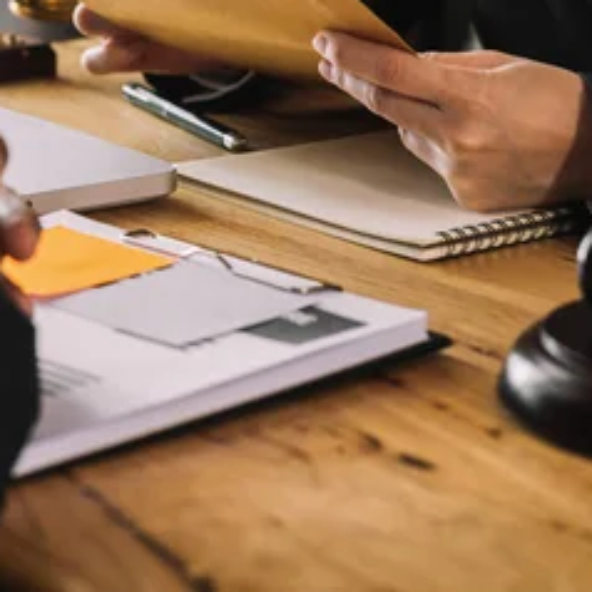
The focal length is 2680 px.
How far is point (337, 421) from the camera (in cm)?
105.3
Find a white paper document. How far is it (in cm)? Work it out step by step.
Location: (192, 374)
Edge pixels: (43, 394), (426, 319)
Apparent size = sqrt((426 - 43)**2 + (394 - 319)**2) = 390 px
Physical size ~ 15.5 cm
Distance = focal length * physical size / apparent size = 2680 * 15.5 / 390 = 106.5 cm
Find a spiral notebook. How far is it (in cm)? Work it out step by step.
Location: (369, 197)
Edge pixels: (180, 167), (578, 227)
Apparent size = sqrt((578 - 180)**2 + (227 - 167)**2) = 402 px
Physical size ~ 19.8 cm
Distance = focal length * physical size / apparent size = 2680 * 19.8 / 402 = 132.0 cm
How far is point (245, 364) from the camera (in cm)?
106.2
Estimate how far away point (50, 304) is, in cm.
112.6
